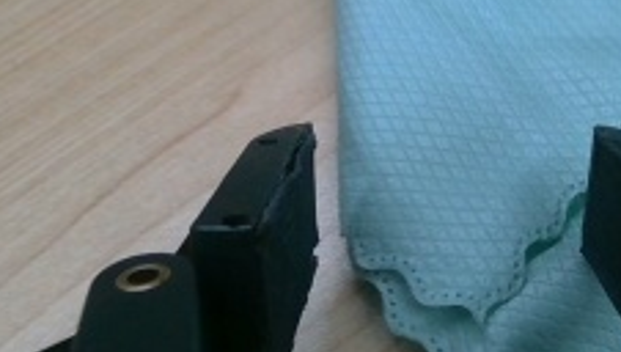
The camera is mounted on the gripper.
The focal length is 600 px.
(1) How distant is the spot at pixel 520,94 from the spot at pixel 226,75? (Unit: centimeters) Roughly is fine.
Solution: around 7 centimeters
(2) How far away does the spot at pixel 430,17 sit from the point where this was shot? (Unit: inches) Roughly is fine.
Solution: around 5 inches
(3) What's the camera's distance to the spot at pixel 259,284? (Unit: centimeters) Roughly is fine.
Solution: around 7 centimeters
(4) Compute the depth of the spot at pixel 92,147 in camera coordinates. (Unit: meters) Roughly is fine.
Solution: around 0.15 meters
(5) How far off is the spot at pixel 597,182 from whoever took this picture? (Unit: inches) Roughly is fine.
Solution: around 3 inches
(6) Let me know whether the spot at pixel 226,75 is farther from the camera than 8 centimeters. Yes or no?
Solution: yes
